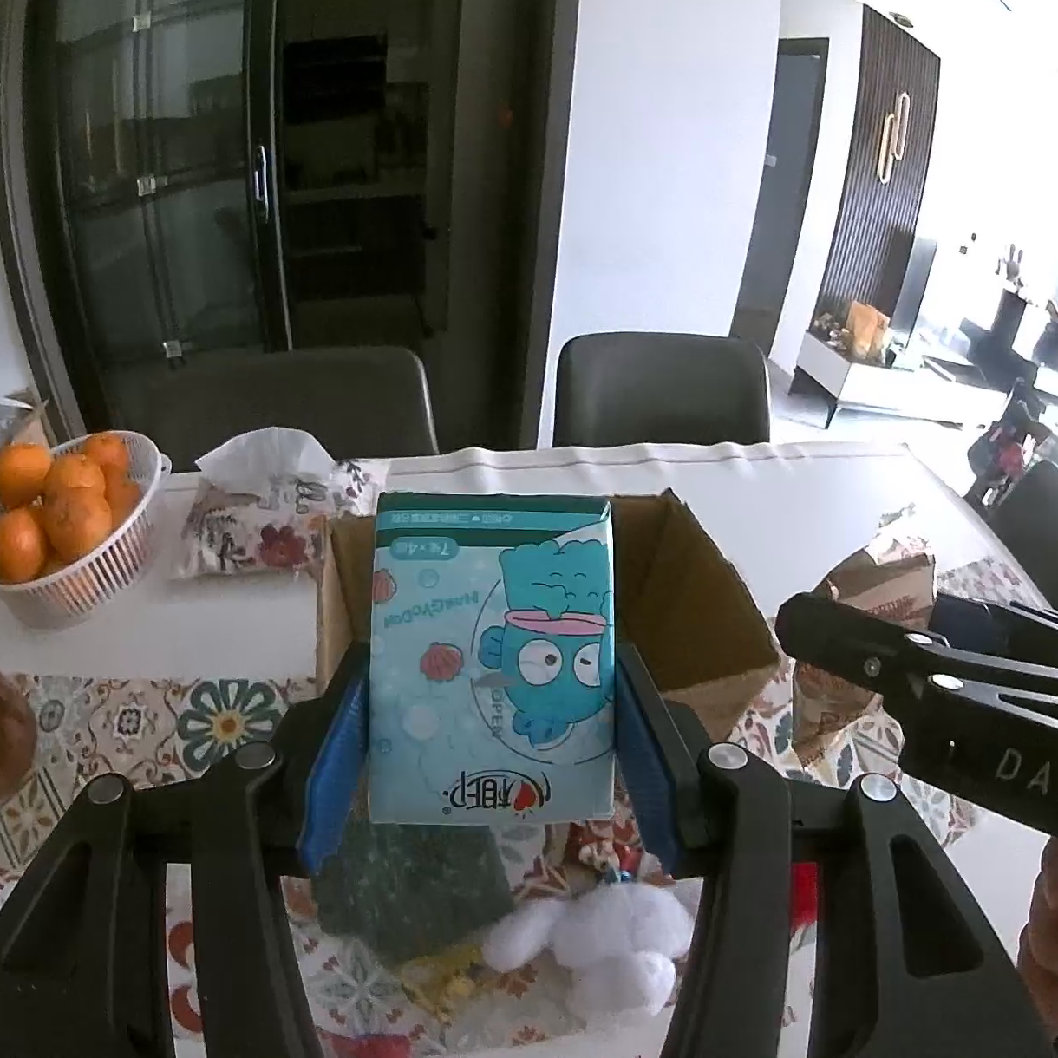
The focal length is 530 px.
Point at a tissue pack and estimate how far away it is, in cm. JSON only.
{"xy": [493, 610], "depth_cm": 10.5}
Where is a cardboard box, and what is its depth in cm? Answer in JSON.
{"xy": [686, 610], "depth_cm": 34.2}
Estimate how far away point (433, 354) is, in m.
1.633
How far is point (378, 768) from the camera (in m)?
0.095
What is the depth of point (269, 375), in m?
0.569
